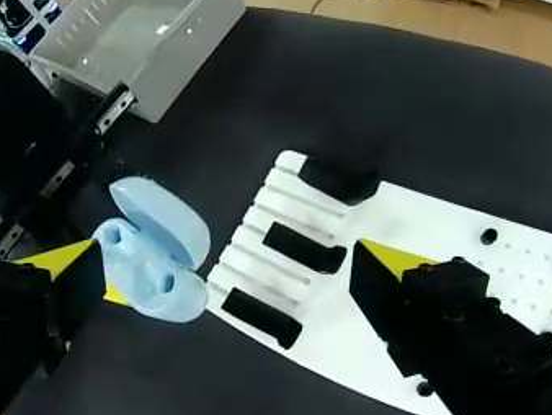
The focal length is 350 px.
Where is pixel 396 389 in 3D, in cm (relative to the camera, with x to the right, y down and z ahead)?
(8.9, 13.8, 21.8)

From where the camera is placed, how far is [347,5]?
1.425 m

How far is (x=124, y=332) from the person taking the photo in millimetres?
297

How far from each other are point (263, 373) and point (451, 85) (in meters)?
0.309

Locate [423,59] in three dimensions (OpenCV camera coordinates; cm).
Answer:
(16.1, -14.6, 31.7)

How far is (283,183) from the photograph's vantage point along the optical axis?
30.5 cm

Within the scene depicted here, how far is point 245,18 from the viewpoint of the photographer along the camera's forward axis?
16.69 inches

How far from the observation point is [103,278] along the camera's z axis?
0.106 m

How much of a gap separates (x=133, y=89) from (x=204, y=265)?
0.650 feet

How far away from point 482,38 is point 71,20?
1460mm

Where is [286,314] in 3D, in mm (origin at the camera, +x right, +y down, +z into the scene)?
(9, 81, 252)

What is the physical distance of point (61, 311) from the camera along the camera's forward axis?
75mm

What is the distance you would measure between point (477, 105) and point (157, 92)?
0.346 meters

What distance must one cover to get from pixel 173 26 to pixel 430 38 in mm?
291

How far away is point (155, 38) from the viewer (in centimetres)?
47.0

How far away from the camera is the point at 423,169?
0.280m

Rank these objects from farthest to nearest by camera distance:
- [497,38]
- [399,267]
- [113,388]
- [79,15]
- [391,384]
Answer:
1. [497,38]
2. [79,15]
3. [113,388]
4. [391,384]
5. [399,267]

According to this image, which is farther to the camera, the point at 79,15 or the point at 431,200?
the point at 79,15

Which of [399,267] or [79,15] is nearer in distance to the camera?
[399,267]

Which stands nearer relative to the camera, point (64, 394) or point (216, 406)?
point (216, 406)

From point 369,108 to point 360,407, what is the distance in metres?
0.265

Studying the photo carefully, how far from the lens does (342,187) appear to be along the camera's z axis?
0.854 ft

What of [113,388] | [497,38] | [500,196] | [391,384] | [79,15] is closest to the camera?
[391,384]
